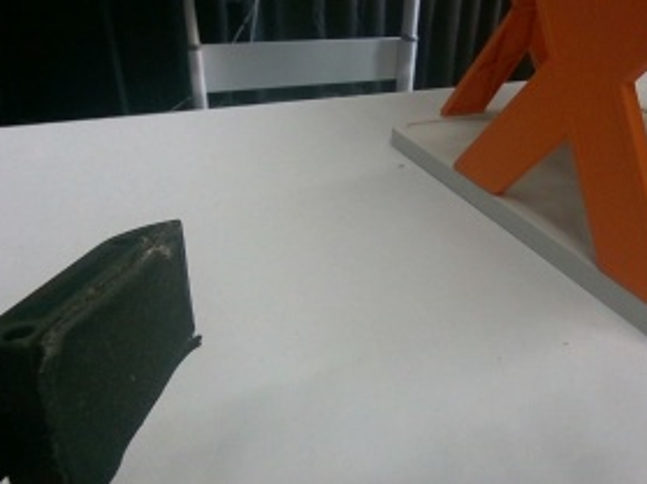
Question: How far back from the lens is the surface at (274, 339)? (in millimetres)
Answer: It's about 187 millimetres away.

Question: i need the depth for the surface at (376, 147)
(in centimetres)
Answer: Approximately 34.2 centimetres.

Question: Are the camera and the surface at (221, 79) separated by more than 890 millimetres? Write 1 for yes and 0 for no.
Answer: 1

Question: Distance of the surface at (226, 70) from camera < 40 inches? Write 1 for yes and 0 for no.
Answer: 0

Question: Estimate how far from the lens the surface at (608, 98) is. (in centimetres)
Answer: Approximately 17.8 centimetres.

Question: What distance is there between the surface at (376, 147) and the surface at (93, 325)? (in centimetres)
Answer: ~29.2 centimetres

